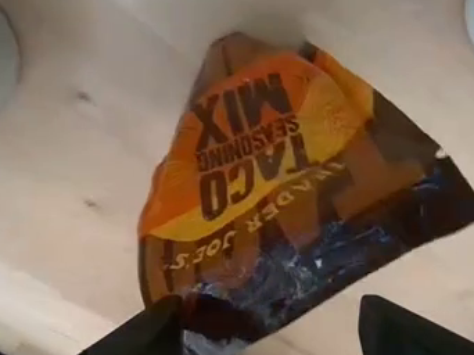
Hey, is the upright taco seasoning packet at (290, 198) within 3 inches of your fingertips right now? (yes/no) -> yes
